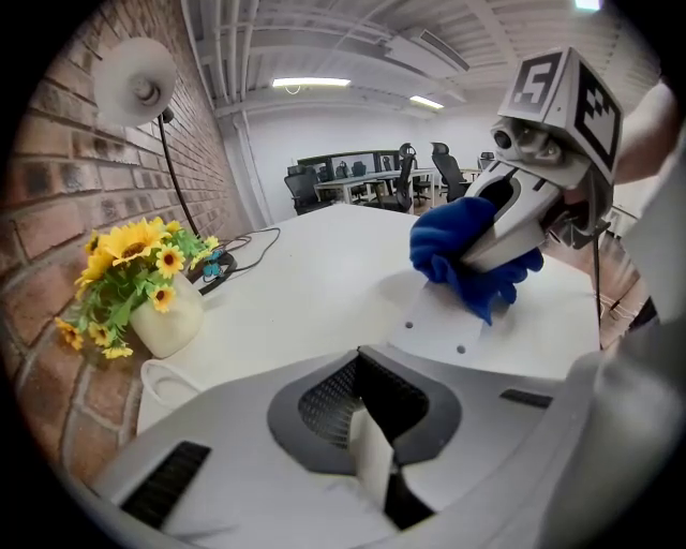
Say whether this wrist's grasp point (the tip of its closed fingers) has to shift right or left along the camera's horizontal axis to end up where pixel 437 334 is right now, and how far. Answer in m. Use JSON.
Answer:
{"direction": "right", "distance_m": 0.046}

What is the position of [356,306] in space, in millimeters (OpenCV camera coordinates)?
(-1, 41, 175)

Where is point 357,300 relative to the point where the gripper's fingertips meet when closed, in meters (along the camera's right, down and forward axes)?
(-0.007, -0.017, 0.072)

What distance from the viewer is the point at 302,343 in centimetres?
14.2

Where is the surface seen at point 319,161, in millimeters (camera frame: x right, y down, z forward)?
(-847, -2447, 3260)

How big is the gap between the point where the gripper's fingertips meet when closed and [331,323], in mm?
60

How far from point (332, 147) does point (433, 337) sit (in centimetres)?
428.5

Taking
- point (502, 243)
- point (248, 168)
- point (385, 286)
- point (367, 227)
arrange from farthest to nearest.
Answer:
point (248, 168)
point (367, 227)
point (385, 286)
point (502, 243)

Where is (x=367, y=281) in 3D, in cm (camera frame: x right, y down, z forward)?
(1.3, 1.7, 20.9)

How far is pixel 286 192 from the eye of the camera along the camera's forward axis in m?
3.136

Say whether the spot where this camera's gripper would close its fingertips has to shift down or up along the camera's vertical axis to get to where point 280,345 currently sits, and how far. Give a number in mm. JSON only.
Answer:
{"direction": "down", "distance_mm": 23}

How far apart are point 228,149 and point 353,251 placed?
382.3cm

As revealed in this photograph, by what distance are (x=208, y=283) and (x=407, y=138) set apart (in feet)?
18.775

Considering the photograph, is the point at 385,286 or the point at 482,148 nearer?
the point at 385,286

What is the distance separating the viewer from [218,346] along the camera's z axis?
142mm

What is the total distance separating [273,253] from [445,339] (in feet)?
1.161

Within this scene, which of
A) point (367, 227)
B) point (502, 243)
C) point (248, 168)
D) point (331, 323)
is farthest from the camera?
point (248, 168)

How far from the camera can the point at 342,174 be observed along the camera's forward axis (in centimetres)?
365.3

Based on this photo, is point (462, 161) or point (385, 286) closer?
point (385, 286)

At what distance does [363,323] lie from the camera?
15.4 cm

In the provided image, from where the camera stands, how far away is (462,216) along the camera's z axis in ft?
0.366

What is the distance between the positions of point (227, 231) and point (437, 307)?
1331mm

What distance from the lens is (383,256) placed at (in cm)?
25.5

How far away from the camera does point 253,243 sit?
426 mm

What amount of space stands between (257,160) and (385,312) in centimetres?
380.3

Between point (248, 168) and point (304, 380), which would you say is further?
point (248, 168)

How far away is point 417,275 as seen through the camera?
0.204m
